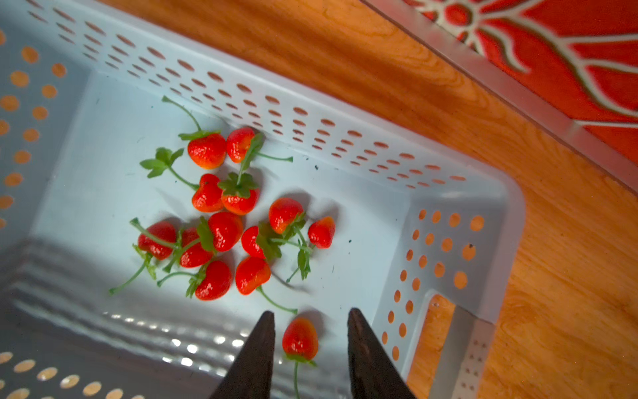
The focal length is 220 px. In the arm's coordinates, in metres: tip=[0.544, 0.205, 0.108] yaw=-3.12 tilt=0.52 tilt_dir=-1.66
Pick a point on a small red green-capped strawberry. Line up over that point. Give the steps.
Small red green-capped strawberry: pixel (251, 275)
Where the gripper would land: (307, 272)
Offset right in the picture: about -0.042 m
Offset up in the picture: about -0.001 m
Picture right, in the arm's axes = (cos(yaw), sin(yaw)) = (cos(-3.12), sin(-3.12)) = (-1.000, -0.022)
Picture up, in the arm's axes = (-sin(yaw), cos(yaw)) = (0.022, -1.000)
Move = offset right * picture right + offset up * picture up = -0.042 * (-1.000, -0.022) + (-0.001) * (0.022, -1.000) = (0.042, 0.002) m
Goal = tip + move = (0.544, 0.205) + (0.042, 0.002) = (0.586, 0.207) m
Length of the move = sqrt(0.042^2 + 0.002^2) = 0.042 m
Lined up before the move (within 0.02 m)? 0.042 >= 0.02, so no
